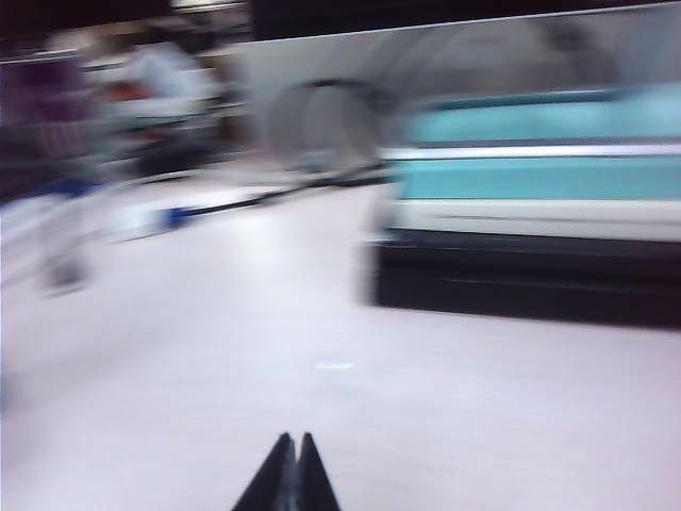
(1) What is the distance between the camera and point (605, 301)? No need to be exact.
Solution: Somewhere near 12 inches.
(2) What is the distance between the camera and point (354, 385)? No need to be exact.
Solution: Somewhere near 12 inches.
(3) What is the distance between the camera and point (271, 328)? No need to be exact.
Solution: Somewhere near 14 inches.
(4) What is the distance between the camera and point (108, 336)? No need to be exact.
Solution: Somewhere near 15 inches.
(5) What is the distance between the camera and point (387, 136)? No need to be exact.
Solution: Somewhere near 22 inches.
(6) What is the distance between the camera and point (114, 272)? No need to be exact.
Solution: Somewhere near 18 inches.
